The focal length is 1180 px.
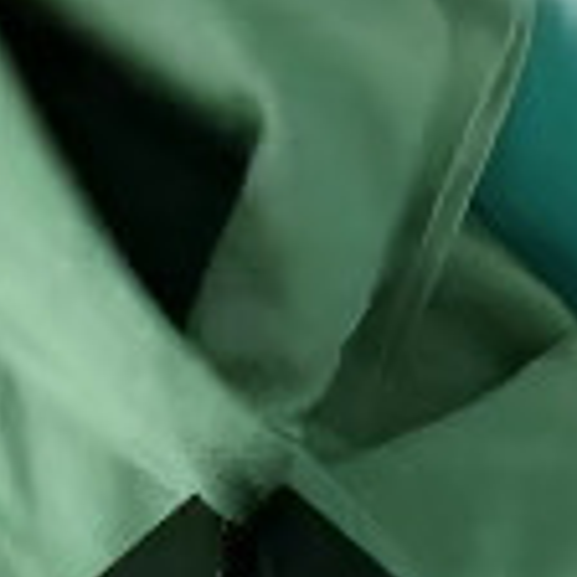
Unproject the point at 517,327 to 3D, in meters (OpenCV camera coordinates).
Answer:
(0.050, 0.009, 0.262)

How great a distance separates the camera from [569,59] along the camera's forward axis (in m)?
0.27

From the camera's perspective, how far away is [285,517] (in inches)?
5.78

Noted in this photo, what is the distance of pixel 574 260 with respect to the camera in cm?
28.2

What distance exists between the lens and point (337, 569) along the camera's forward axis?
13.1 cm

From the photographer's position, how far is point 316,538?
0.460 ft

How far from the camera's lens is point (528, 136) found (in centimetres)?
27.8

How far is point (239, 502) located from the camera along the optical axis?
0.496ft

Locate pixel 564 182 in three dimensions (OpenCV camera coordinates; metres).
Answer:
(0.063, -0.024, 0.279)

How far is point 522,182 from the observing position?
0.924 ft

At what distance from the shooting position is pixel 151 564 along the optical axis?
0.13 metres
